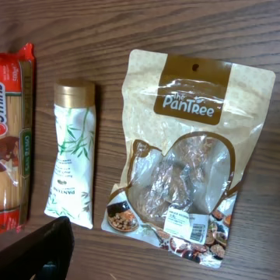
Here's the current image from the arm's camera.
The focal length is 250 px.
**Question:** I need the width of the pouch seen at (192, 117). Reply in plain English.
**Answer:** It's about 14.0 cm across.

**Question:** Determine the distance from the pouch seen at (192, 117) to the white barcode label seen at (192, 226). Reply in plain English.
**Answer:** I get 12.3 cm.

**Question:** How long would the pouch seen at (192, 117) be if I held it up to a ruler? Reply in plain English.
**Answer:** I make the pouch seen at (192, 117) about 22.5 cm.

